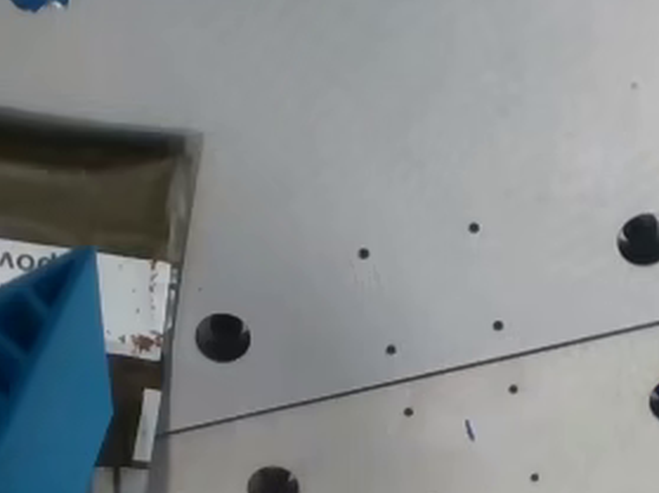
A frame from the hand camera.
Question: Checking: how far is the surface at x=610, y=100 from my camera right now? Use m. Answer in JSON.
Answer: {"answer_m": 0.432}

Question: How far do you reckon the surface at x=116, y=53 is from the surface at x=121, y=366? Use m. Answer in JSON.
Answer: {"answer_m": 0.103}

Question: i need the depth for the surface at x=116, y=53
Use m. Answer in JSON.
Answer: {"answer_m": 0.430}

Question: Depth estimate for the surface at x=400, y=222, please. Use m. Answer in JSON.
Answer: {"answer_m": 0.450}

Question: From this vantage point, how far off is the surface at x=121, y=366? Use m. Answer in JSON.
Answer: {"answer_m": 0.466}

